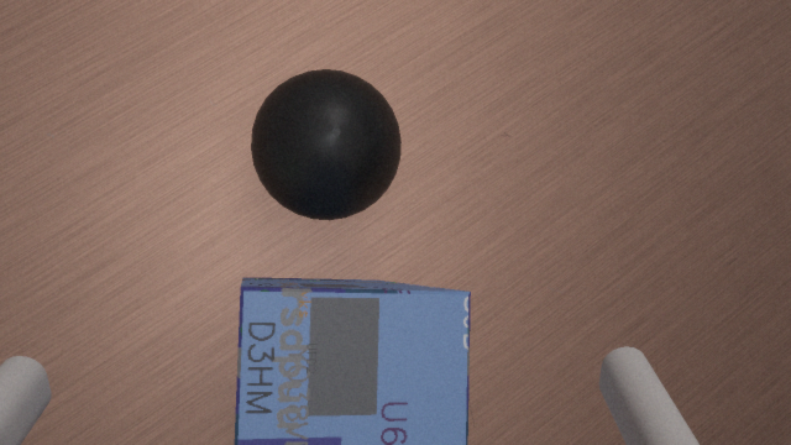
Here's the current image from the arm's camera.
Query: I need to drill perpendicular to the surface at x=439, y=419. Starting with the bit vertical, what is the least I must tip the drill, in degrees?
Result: About 0°
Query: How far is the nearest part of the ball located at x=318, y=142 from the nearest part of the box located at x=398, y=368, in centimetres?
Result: About 2 centimetres
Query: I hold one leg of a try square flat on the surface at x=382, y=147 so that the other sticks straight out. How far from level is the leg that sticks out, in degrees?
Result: About 51°
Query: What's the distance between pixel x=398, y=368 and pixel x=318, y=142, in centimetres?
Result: About 10 centimetres
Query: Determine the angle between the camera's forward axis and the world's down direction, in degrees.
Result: About 13°
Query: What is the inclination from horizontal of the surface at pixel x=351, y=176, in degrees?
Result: About 35°
